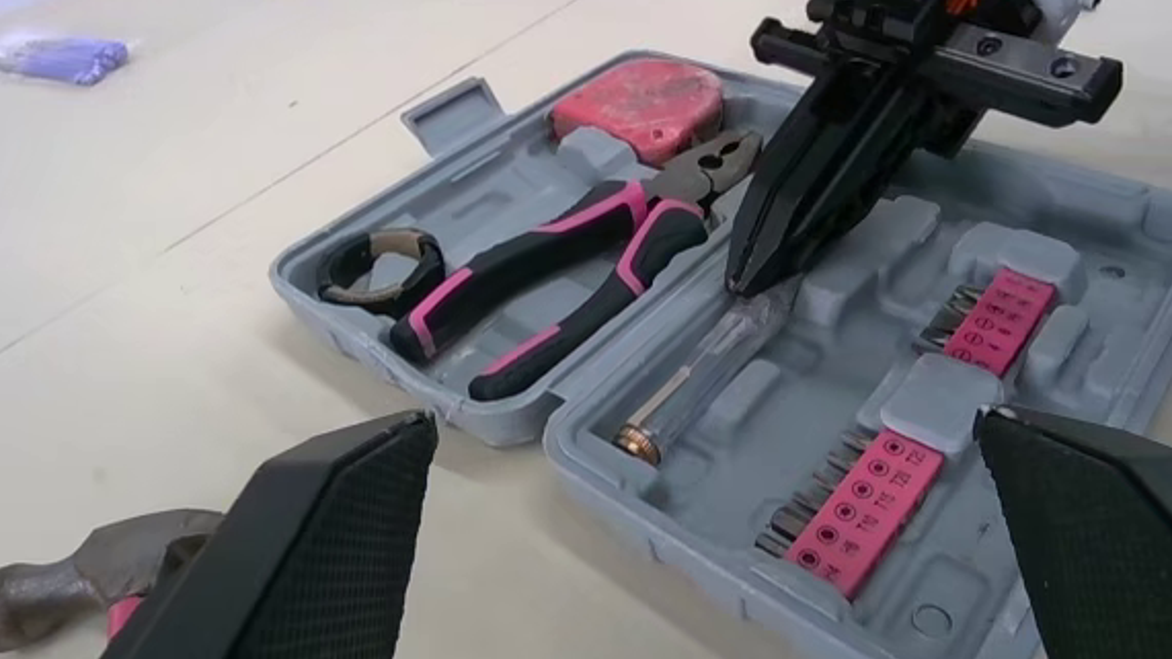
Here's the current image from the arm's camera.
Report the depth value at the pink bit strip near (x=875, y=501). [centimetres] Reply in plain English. The pink bit strip near (x=875, y=501) sits 18.2 centimeters from the camera.
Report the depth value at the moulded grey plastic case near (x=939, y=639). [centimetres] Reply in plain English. The moulded grey plastic case near (x=939, y=639) sits 16.8 centimeters from the camera.
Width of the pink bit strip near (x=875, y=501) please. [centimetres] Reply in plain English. From the image, the width of the pink bit strip near (x=875, y=501) is estimated at 1.7 centimeters.
